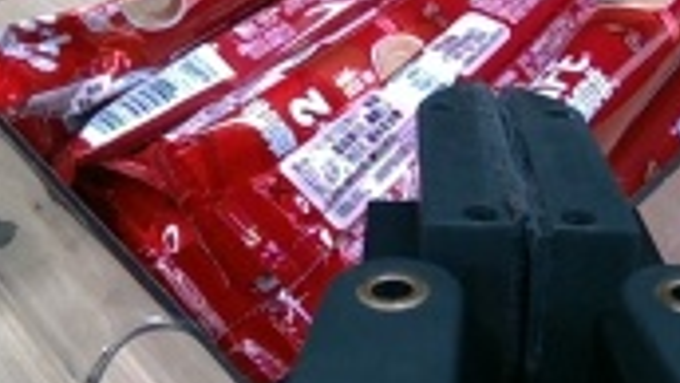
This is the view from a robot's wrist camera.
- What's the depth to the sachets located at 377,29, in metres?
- Around 0.167 m.
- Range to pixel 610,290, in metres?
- Roughly 0.079 m.
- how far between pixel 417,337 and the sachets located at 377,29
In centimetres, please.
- roughly 10.8 cm
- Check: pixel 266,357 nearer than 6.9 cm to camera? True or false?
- false
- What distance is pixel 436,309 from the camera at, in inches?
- It's roughly 2.8 in from the lens.
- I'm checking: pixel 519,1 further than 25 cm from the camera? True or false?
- false
